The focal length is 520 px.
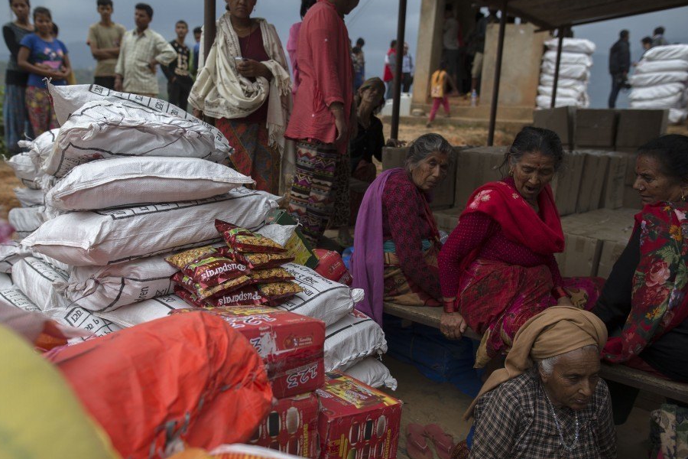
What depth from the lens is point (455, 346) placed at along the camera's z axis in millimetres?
3018

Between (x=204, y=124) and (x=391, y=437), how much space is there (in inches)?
65.3

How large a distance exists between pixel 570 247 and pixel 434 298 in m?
1.22

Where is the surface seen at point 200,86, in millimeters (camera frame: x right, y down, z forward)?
(-931, -930, 3370)

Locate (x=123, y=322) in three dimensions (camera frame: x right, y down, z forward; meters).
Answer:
(-0.91, 0.38, 2.12)

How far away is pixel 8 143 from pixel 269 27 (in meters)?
4.14

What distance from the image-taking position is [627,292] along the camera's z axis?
2.33m

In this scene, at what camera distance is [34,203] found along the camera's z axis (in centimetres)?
349

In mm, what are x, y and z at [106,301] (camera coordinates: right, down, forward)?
(-959, 289, 2083)

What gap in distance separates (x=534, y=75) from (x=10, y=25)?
982 cm

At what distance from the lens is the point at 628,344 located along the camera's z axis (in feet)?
7.17

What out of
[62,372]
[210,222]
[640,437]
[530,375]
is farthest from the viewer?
[640,437]

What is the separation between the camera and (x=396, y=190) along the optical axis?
111 inches

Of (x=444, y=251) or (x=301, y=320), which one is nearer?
(x=301, y=320)

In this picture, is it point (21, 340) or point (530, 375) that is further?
point (530, 375)

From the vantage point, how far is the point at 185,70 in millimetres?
7435

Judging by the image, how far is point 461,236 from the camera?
2520 millimetres

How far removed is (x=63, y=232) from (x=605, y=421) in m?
2.18

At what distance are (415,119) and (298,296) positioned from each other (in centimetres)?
950

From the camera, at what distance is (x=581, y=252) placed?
3.50 m

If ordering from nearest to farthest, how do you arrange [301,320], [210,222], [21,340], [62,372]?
[21,340] < [62,372] < [301,320] < [210,222]

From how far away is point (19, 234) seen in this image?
3357 millimetres

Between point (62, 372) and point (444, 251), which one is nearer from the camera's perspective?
point (62, 372)
